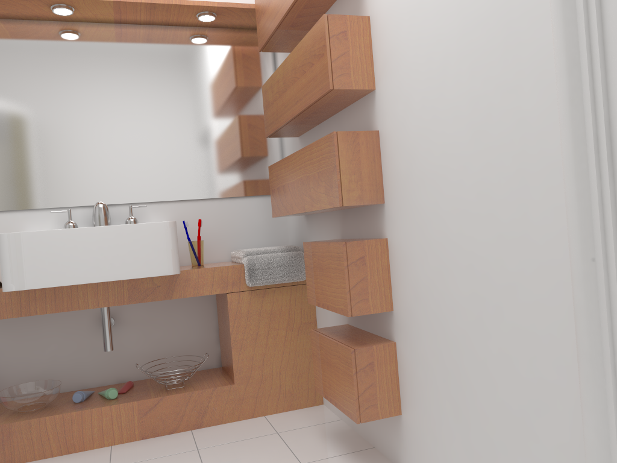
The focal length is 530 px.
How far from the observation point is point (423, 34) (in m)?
1.48

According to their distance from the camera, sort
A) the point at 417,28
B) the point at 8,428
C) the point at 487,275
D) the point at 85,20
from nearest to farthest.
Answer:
the point at 487,275, the point at 417,28, the point at 8,428, the point at 85,20

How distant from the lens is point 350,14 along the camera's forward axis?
1.93 metres

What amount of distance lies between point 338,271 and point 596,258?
3.07 feet

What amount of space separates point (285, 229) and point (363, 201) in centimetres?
117

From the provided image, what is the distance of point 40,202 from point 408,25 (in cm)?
187

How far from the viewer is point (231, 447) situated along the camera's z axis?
84.4 inches

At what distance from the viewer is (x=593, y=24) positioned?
929mm

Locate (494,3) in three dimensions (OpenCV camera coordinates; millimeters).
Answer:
(418, -511, 1201)

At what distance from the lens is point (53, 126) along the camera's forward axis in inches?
99.5

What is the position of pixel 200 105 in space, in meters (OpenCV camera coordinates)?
(-0.56, -0.65, 2.75)

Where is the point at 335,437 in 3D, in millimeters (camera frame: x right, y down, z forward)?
(108, 830, 2150)

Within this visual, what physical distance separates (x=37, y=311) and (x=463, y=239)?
1730 millimetres

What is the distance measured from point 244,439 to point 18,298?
1.08 metres

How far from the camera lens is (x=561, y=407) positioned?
110 cm

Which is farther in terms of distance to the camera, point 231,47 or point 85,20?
point 231,47

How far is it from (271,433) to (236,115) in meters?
1.58

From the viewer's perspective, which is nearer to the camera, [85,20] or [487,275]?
[487,275]

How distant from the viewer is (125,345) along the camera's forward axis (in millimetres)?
2621

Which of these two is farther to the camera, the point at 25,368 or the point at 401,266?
the point at 25,368

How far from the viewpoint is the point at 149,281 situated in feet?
7.60

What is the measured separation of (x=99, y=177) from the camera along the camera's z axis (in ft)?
8.49

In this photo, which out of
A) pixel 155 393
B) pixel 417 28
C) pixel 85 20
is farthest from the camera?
pixel 85 20
